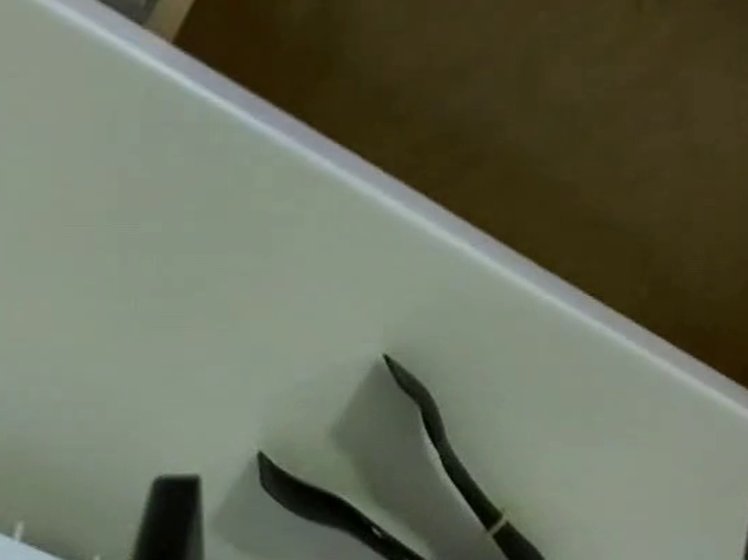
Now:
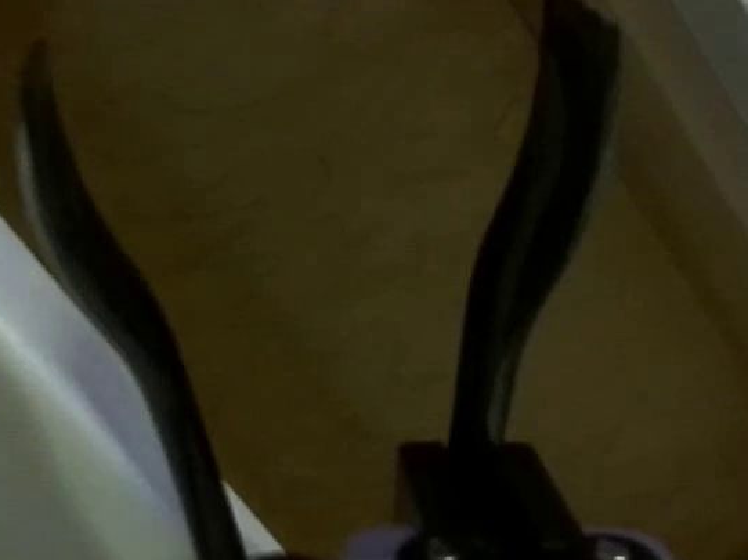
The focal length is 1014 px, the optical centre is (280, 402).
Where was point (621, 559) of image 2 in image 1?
on the gripper
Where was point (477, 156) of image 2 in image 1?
[627, 26]
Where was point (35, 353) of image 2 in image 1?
[476, 253]
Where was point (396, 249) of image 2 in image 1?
[590, 104]
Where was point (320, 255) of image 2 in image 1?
[541, 126]
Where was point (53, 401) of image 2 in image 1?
[490, 272]
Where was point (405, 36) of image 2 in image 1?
out of view
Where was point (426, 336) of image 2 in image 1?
[626, 150]
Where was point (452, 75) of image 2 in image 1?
out of view
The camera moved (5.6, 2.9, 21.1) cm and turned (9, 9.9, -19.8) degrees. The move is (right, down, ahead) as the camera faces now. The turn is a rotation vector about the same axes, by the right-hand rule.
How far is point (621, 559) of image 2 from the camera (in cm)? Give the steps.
In image 1: it moves with the camera, so can't triangulate
Depth ~ 12.7 cm
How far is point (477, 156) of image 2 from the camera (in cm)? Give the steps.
In image 1: (627, 26)
Lens distortion: small
Without the rotation = (627, 26) rotated by (-9, -9.9, 19.8) degrees = (505, 307)
Shift in y = 307 - 156 = 151 px
Pixels from centre = 307 - 402 = -95 px
Depth = (focal length * move down - pixels from centre * move ahead) / shift = (1014 * 2.9 - (-95) * 21.1) / 151 = (2940.6 - (-2004.5)) / 151 = 4945.1 / 151 = 32.7 cm
